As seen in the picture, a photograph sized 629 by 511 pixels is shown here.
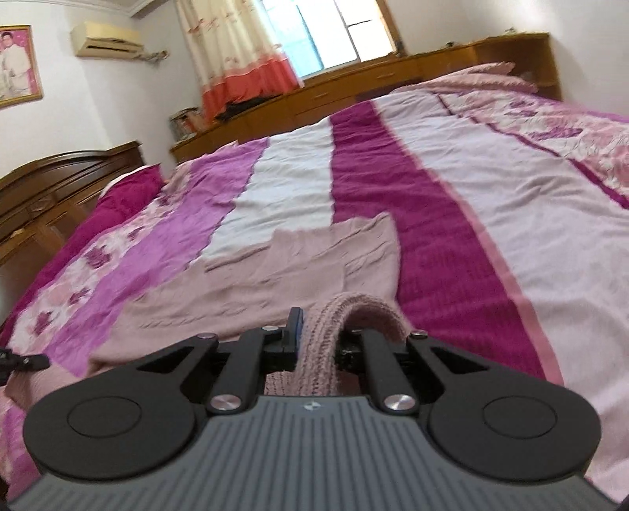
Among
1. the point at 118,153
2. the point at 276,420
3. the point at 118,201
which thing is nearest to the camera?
the point at 276,420

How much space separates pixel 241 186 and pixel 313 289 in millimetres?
670

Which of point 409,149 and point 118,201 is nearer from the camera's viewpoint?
point 409,149

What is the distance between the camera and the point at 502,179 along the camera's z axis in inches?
13.22

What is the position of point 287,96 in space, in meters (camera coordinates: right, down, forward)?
(-0.216, -1.223, 2.185)

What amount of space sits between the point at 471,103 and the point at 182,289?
0.922m

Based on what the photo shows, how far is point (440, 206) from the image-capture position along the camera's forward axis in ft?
1.155

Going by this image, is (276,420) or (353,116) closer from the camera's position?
(276,420)

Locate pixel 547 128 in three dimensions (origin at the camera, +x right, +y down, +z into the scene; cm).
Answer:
(46.6, -23.3, 41.0)

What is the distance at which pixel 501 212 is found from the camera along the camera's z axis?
11.39 inches

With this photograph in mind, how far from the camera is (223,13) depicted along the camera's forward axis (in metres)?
2.003

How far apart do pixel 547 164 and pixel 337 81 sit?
2172 mm

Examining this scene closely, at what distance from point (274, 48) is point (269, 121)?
75.3 centimetres

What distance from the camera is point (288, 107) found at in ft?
7.293

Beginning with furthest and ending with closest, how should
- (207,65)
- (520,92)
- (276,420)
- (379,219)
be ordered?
1. (207,65)
2. (520,92)
3. (379,219)
4. (276,420)

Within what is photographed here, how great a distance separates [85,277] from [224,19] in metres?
2.546

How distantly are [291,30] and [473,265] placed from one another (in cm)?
299.8

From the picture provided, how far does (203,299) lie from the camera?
365mm

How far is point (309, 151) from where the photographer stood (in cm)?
92.7

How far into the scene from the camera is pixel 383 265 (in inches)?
11.61

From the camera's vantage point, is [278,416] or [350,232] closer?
[278,416]

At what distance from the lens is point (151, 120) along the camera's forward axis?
2.228 meters

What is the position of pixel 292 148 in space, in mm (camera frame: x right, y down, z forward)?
(-75, -339, 994)
